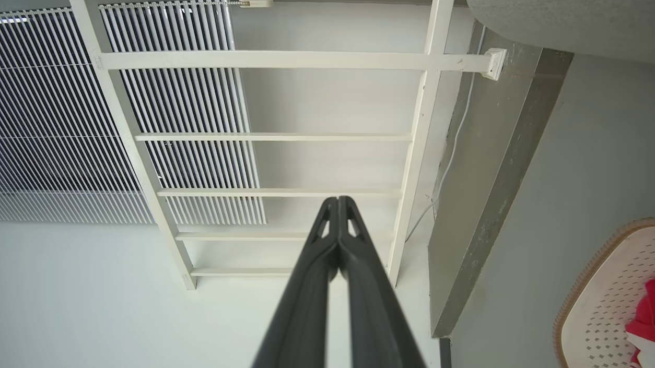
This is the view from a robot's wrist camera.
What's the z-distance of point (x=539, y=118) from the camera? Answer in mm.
553mm.
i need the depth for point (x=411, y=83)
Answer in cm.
89cm.
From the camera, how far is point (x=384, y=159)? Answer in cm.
104cm.
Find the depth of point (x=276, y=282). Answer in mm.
1091mm.
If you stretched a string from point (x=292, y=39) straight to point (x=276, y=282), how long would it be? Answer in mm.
936mm.
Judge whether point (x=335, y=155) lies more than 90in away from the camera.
No.
